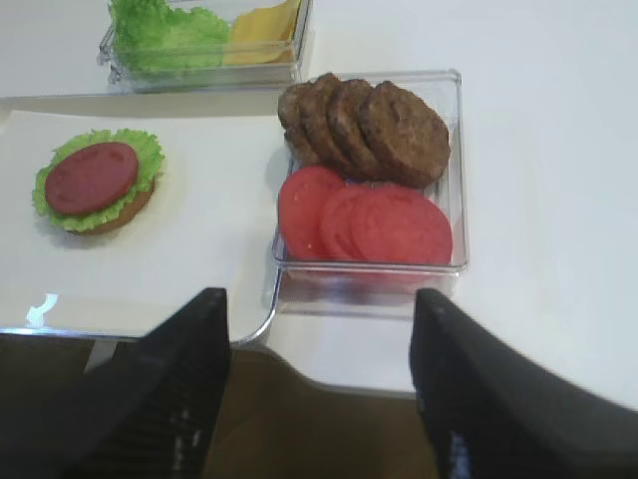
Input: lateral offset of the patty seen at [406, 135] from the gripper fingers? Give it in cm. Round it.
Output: right by 7
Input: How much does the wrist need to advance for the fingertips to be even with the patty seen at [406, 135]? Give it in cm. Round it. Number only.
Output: 29
